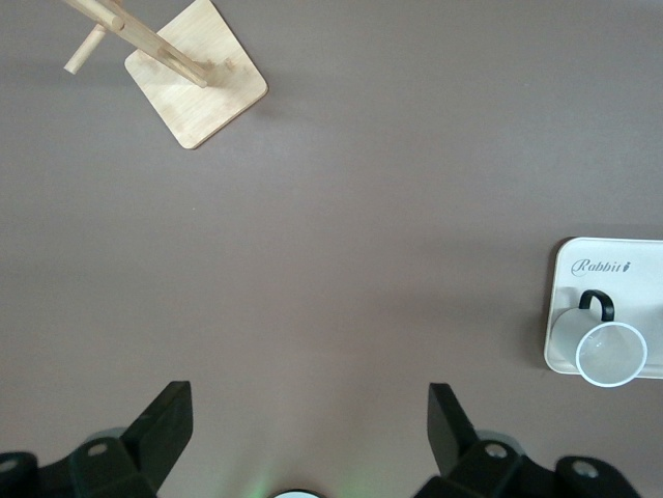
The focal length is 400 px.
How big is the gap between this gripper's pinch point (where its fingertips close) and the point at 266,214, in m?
0.494

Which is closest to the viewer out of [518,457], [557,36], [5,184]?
[518,457]

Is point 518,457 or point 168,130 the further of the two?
point 168,130

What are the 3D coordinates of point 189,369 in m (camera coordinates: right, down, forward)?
(-0.249, 0.199, 0.684)

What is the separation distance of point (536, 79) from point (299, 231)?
0.415 m

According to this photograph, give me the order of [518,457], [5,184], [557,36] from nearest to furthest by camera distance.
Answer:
[518,457], [557,36], [5,184]

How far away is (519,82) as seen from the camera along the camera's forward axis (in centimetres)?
58.1

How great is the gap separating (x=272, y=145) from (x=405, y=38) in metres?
0.248

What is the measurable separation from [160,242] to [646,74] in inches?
30.40

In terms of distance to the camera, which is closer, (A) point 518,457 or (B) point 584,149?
(A) point 518,457

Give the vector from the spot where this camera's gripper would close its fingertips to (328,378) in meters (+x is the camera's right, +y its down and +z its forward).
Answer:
(0.000, 0.147, 0.509)

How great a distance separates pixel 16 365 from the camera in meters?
0.699

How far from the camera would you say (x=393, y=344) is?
0.658m

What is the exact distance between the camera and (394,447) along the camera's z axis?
0.689 meters

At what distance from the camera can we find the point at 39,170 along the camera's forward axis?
2.096 feet

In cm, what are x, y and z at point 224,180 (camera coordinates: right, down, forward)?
(-17.3, -11.4, 62.7)

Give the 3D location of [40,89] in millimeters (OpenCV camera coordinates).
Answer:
(-457, -254, 618)

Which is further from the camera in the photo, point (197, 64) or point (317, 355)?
point (317, 355)

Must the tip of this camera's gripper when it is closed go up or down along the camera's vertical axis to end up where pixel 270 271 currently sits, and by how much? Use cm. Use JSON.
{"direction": "up", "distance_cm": 3.3}

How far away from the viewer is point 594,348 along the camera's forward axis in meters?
0.639

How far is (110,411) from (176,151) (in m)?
0.470

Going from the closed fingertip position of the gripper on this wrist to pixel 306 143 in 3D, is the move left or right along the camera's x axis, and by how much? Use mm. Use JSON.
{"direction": "left", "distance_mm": 33}

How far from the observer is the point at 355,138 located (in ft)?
1.989

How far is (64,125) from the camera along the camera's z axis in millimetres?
625

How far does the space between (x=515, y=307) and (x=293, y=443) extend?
439 millimetres

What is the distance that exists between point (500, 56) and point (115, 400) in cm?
83.9

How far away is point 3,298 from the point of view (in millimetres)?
678
